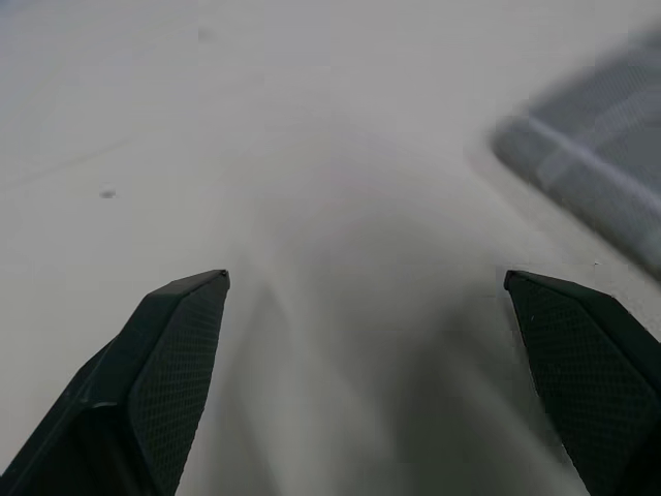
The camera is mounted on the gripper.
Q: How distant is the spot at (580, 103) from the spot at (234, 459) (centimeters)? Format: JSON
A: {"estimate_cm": 14.5}
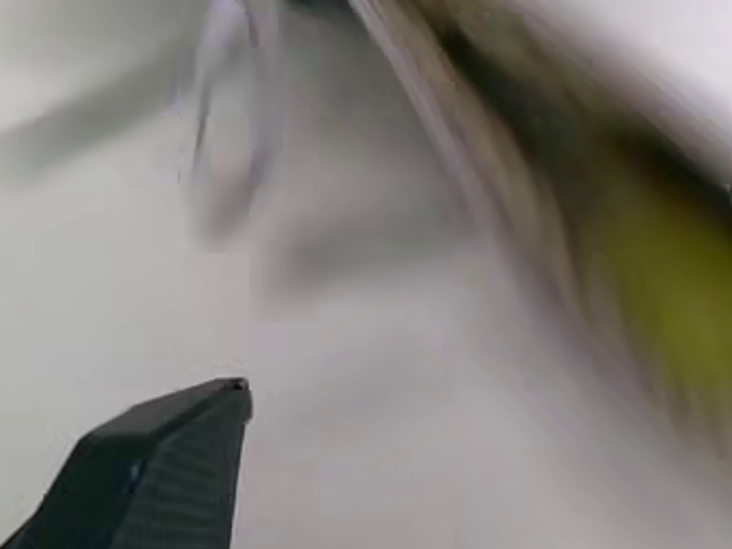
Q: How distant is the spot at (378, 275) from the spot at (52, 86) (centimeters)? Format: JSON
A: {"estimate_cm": 8.4}
